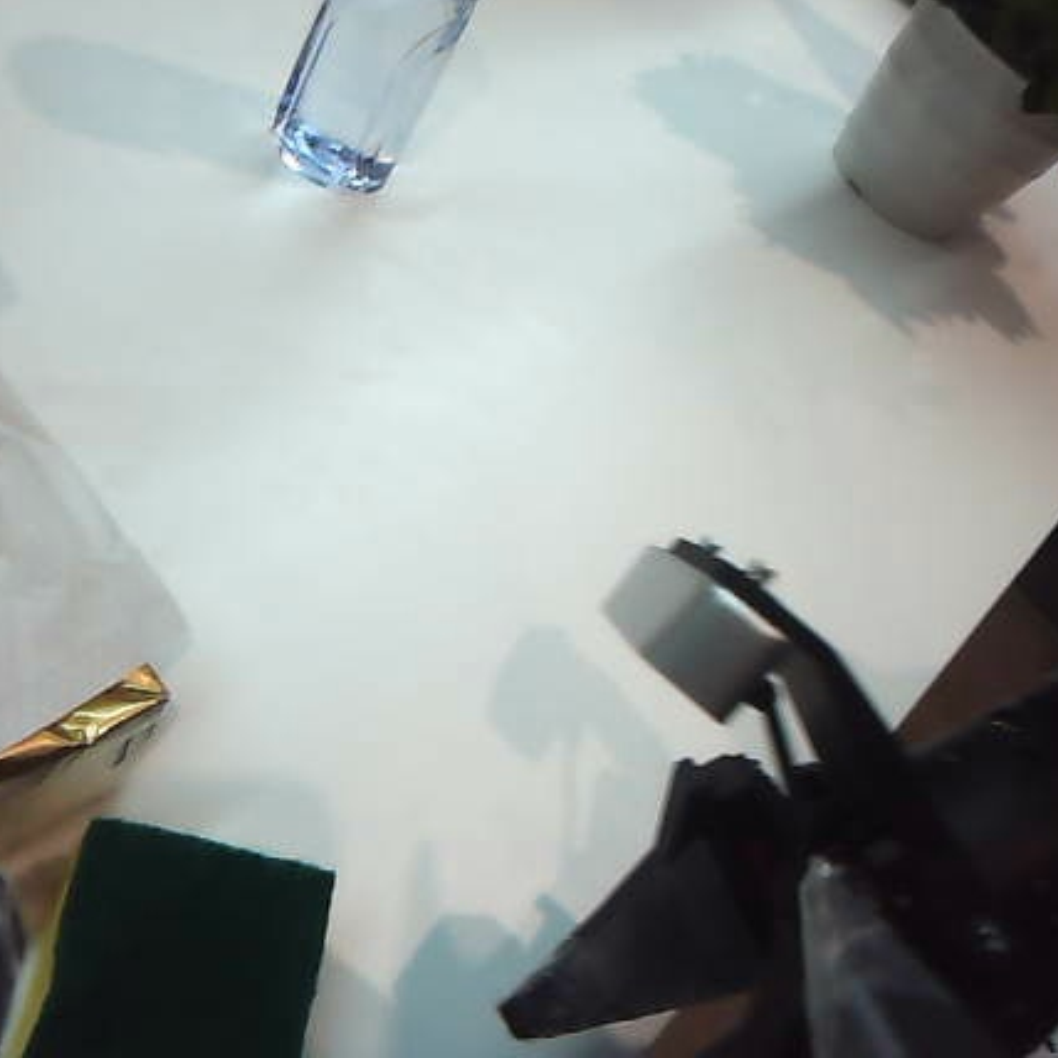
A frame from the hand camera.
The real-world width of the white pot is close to 13.1 centimetres.
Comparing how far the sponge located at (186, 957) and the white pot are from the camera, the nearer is the sponge.
